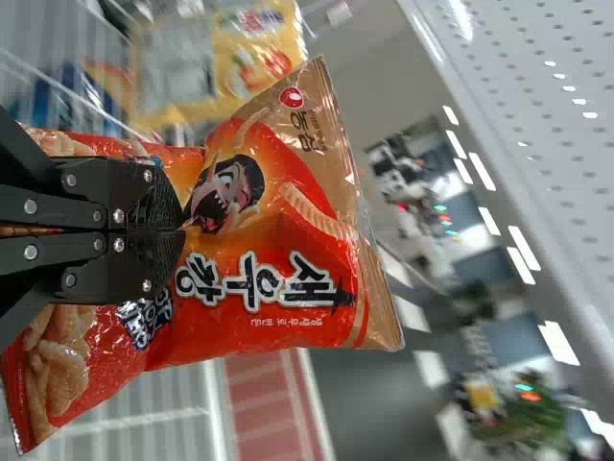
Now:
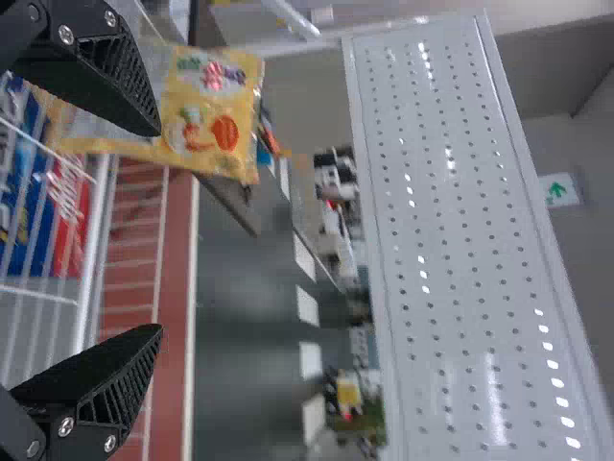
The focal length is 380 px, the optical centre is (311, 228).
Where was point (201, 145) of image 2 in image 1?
[260, 82]
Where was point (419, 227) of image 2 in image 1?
[512, 61]
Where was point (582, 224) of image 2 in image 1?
out of view
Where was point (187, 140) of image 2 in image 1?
[246, 82]
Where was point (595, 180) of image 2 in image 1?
out of view
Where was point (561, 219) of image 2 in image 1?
out of view
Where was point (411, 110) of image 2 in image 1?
out of view
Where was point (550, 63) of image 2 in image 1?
out of view
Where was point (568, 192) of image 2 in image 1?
out of view
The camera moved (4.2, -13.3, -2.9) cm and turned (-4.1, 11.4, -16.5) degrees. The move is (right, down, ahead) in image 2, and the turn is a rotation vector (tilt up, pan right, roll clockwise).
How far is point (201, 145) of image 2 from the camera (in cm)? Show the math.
In image 1: (260, 82)
Lens distortion: small
Without the rotation = (260, 82) rotated by (4.1, -11.4, 16.5) degrees = (230, 24)
Disparity in y = 24 - 145 = -121 px
Pixels from centre = 24 - 228 = -204 px
Depth = (focal length · move down - pixels from centre · move ahead) / disparity = (380 · (-13.3) - (-204) · (-2.9)) / (-121) = (-5054 - 591.6) / (-121) = -5645.6 / (-121) = 46.7 cm
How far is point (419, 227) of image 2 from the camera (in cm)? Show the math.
In image 1: (512, 61)
Lens distortion: small
Without the rotation = (512, 61) rotated by (4.1, -11.4, 16.5) degrees = (467, 95)
Disparity in y = 95 - 227 = -132 px
Pixels from centre = 95 - 228 = -133 px
Depth = (focal length · move down - pixels from centre · move ahead) / disparity = (380 · (-13.3) - (-133) · (-2.9)) / (-132) = (-5054 - 385.7) / (-132) = -5439.7 / (-132) = 41.2 cm
